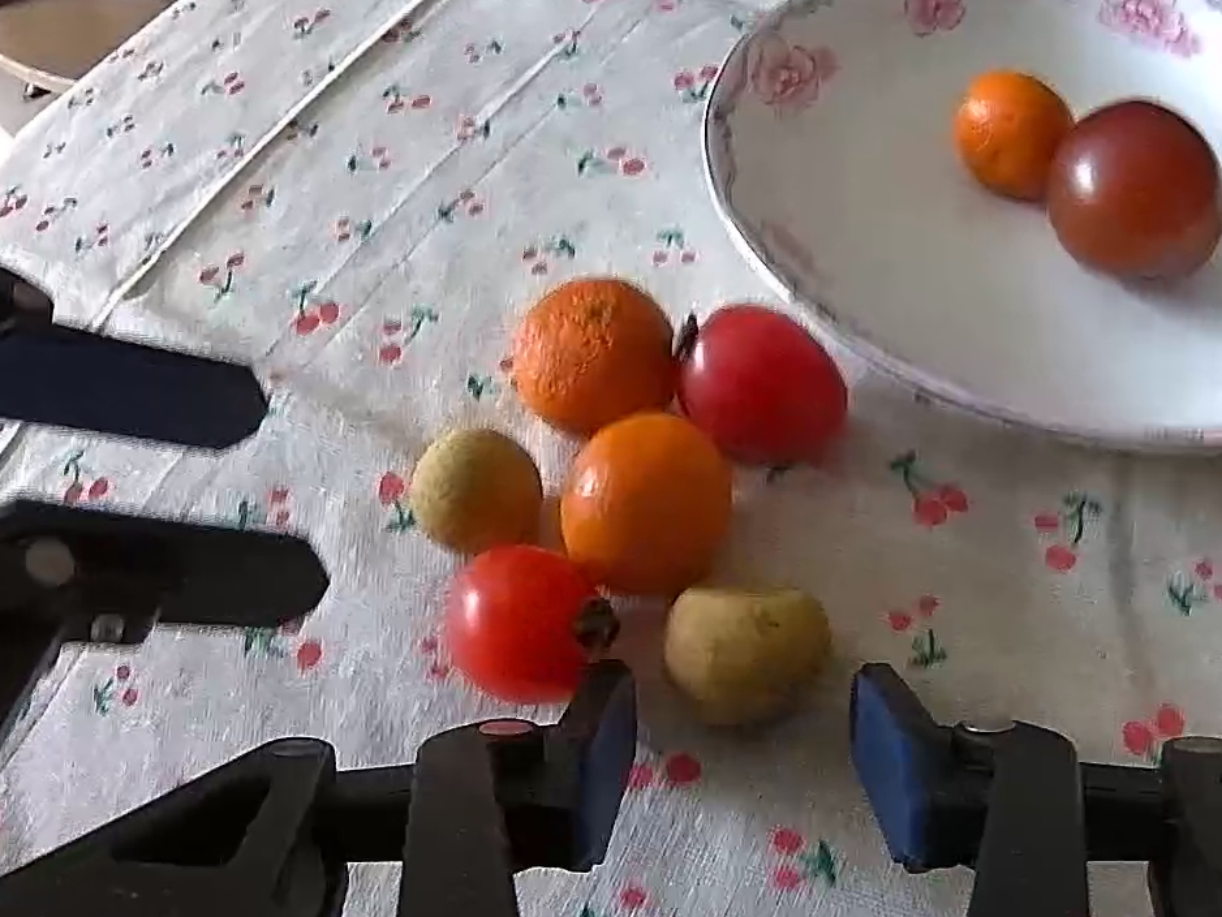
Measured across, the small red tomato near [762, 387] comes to 0.032 m.
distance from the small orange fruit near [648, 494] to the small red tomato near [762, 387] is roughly 0.032 m
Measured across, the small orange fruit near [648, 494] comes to 0.030 m.
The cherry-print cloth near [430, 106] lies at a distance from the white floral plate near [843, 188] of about 0.134 m.
